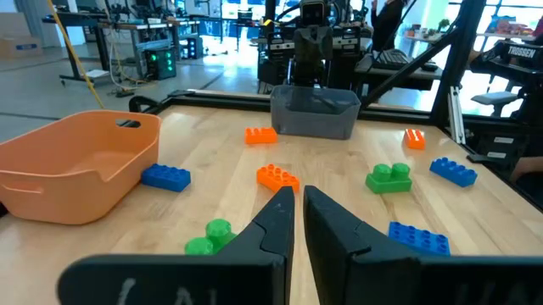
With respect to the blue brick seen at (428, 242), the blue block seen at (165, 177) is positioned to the left in the frame.
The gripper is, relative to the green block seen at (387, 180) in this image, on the left.
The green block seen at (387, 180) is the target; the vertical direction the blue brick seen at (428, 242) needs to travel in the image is up.
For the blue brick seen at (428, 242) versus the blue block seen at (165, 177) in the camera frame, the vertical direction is down.
